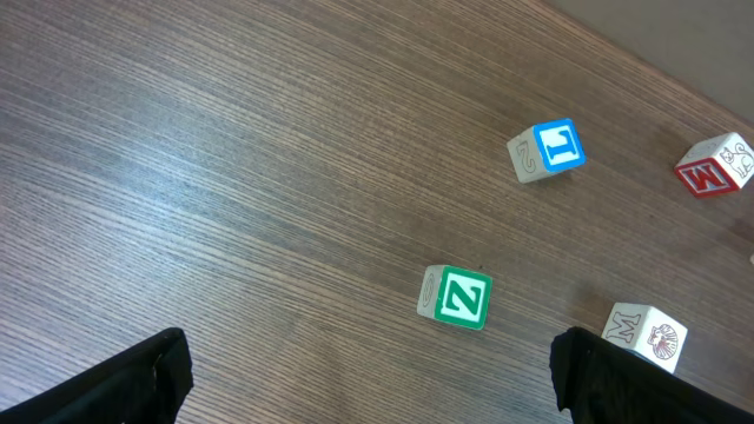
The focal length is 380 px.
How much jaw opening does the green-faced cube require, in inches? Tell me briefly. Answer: That'd be about 1.5 inches.
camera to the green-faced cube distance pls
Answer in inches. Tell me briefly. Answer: 8.2 inches.
